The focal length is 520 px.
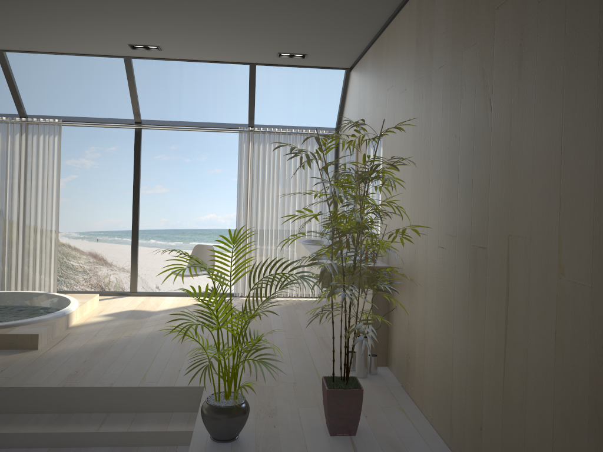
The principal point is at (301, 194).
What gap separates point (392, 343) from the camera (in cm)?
389

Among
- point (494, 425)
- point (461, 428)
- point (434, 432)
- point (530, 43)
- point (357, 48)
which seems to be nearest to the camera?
point (530, 43)

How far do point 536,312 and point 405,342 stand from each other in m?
1.72

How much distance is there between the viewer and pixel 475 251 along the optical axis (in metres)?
2.50

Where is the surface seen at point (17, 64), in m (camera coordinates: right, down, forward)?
(-7.80, -3.58, 14.33)

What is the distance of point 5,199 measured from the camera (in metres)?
6.15

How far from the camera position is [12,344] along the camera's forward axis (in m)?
4.15

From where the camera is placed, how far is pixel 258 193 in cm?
638

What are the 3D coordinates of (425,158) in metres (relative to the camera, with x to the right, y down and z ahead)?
(0.78, -0.23, 3.27)

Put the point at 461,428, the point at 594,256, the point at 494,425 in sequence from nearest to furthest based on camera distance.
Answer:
the point at 594,256 < the point at 494,425 < the point at 461,428

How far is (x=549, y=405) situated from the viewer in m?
1.85

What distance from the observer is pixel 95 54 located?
5.66 m

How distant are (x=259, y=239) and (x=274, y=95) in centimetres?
1093

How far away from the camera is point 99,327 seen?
4.89m

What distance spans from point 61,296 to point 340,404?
12.5ft

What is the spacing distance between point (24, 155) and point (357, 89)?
3.99 m

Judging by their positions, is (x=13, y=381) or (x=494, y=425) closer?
(x=494, y=425)

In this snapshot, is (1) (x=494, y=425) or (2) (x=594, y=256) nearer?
(2) (x=594, y=256)

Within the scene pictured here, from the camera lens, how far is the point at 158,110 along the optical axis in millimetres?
16269

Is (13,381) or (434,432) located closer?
(434,432)

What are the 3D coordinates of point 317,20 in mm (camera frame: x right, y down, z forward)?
(130, -1446, 4333)

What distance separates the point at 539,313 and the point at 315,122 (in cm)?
1493

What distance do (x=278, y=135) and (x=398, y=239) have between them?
3.01m
